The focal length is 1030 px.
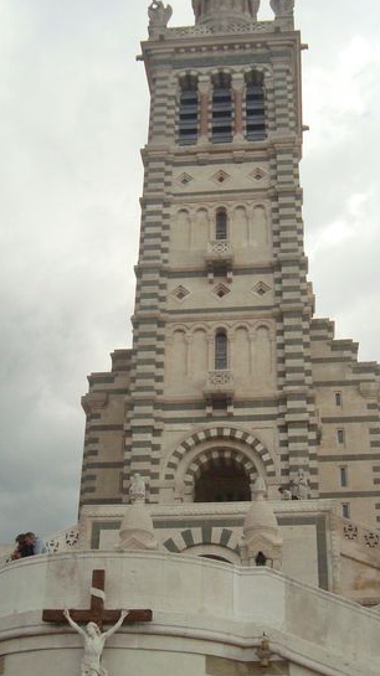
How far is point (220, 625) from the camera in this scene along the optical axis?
1762 centimetres

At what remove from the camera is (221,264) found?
121ft

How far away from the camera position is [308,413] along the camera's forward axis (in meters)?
33.4

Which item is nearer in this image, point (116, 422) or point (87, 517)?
point (87, 517)

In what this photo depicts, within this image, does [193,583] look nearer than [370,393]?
Yes

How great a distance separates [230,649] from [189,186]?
80.2 ft

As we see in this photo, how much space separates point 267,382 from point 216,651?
17.5m

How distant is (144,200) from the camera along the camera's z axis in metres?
38.9

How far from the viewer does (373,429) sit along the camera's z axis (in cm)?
3804

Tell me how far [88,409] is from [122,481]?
5103 mm

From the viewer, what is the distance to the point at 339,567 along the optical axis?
27624 millimetres

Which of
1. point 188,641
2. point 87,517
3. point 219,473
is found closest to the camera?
point 188,641

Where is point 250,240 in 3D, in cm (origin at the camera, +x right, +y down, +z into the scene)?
(220, -358, 3772)

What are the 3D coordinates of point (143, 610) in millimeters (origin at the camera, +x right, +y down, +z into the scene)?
(-778, 4567, 17262)

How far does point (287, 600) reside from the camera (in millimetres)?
18303

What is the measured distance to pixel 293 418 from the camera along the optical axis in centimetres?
3315

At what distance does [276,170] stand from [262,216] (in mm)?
2089

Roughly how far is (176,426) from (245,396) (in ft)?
8.05

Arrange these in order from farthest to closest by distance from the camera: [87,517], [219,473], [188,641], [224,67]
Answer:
[224,67]
[219,473]
[87,517]
[188,641]

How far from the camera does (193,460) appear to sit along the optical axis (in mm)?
33339

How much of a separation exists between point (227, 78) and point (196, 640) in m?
29.7

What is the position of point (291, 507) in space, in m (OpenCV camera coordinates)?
(2.82, 4.74, 28.75)

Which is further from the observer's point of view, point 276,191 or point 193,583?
point 276,191
